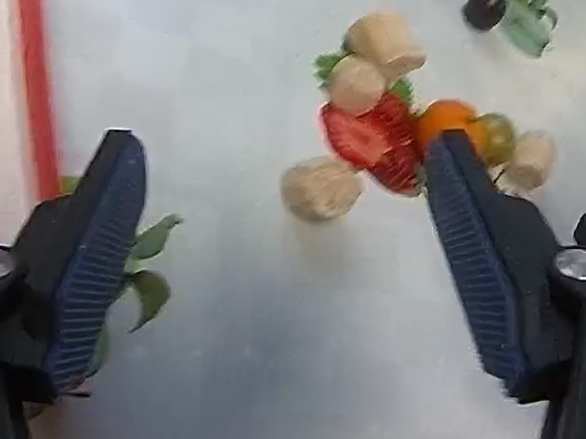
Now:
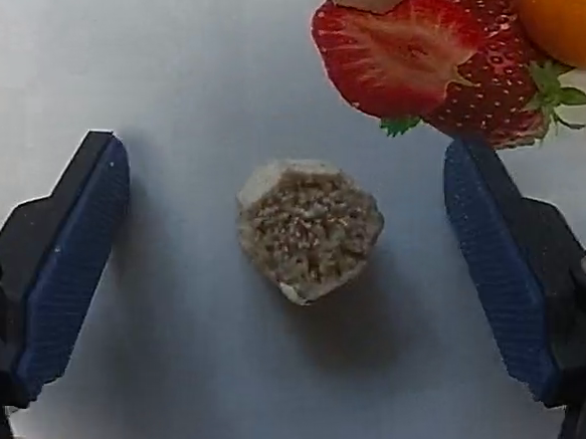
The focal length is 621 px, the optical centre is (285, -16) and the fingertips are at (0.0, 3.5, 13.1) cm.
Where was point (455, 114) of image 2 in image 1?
[379, 172]
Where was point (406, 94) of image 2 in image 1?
[358, 157]
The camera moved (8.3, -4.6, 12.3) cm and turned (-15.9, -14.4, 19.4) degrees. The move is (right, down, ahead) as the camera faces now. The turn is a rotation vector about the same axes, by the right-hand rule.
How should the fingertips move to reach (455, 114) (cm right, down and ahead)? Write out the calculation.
Match in image 1: (379, 172)
Lens distortion: small
With the camera's turn undone = (379, 172) rotated by (15.9, 14.4, -19.4) degrees = (572, -66)
Disparity in y = -66 - 114 = -180 px
Pixels from centre = -66 - (-16) = -50 px
Depth = (focal length · move down - pixels from centre · move ahead) / disparity = (621 · (-4.6) - (-50) · 12.3) / (-180) = (-2856.6 - (-615)) / (-180) = -2241.6 / (-180) = 12.5 cm
Right of the camera ≈ 3.6 cm
Down from the camera ≈ 2.7 cm
Offset = (right, down, depth) - fingertips = (3.6, 2.7, 12.5) - (0.0, 3.5, 13.1) = (3.6, -0.8, -0.6) cm
If I closed now, would that point be between the fingertips? maybe
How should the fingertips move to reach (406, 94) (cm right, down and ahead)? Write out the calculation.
Match in image 1: (358, 157)
Lens distortion: small
With the camera's turn undone = (358, 157) rotated by (15.9, 14.4, -19.4) degrees = (545, -74)
Disparity in y = -74 - 94 = -168 px
Pixels from centre = -74 - (-16) = -58 px
Depth = (focal length · move down - pixels from centre · move ahead) / disparity = (621 · (-4.6) - (-58) · 12.3) / (-168) = (-2856.6 - (-713.4)) / (-168) = -2143.2 / (-168) = 12.8 cm
Right of the camera = (x - centre x) · depth / focal length = (406 - 285) · 12.8 / 621 = 2.5 cm
Down from the camera = (y - centre y) · depth / focal length = (94 - (-16)) · 12.8 / 621 = 2.3 cm
Offset = (right, down, depth) - fingertips = (2.5, 2.3, 12.8) - (0.0, 3.5, 13.1) = (2.5, -1.2, -0.3) cm
If I closed now, would that point be between the fingertips? maybe
